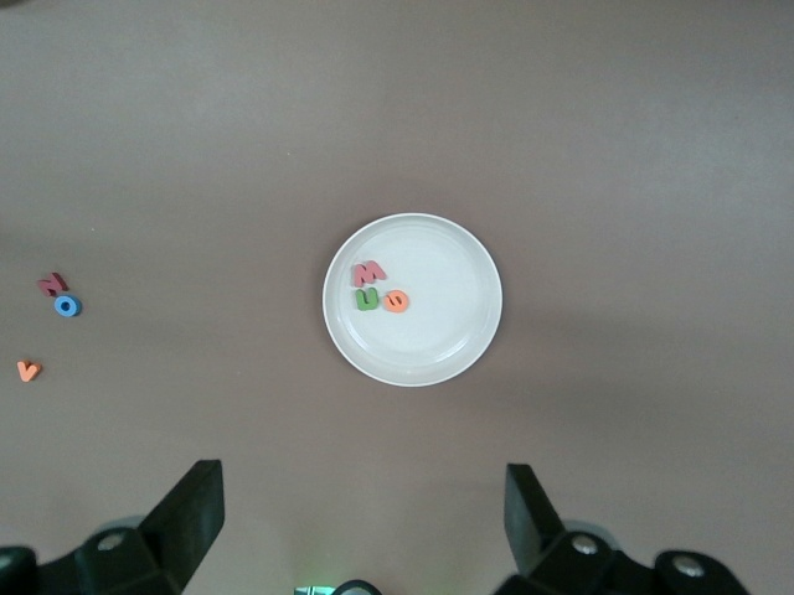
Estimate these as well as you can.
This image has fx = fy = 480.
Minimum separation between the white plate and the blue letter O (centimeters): 29
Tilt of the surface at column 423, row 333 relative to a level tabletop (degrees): 1
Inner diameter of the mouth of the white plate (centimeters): 19
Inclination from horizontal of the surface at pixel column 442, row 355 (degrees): 23
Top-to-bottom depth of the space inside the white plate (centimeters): 2
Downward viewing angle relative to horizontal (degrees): 77
